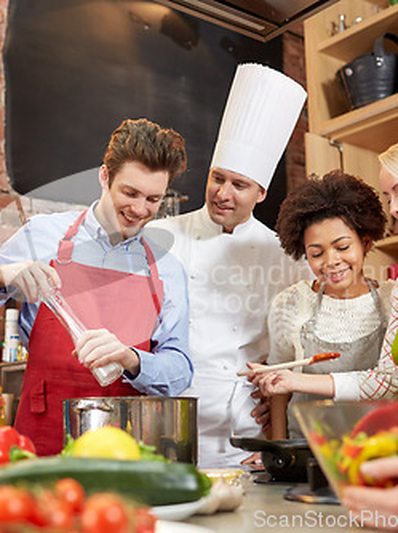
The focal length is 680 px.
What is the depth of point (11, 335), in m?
3.34
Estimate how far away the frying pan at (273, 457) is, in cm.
118.0
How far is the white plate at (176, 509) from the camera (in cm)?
77.4
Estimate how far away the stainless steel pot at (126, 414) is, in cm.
111.2
